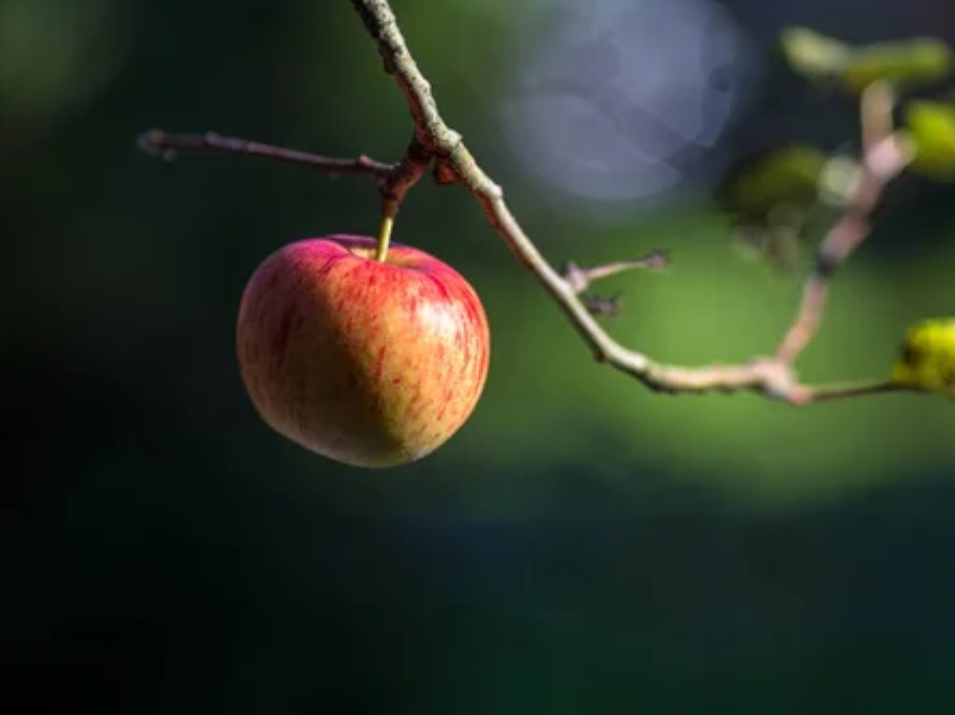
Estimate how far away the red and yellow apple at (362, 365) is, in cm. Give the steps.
Edges: (235, 351), (491, 351)
Physical span ≈ 6.2 cm
Span in the image = 491 − 235 = 256 px
Focal length ≈ 5280 px
Depth = focal length × physical span / span in the image = 5280 × 6.2 / 256 = 127.9 cm
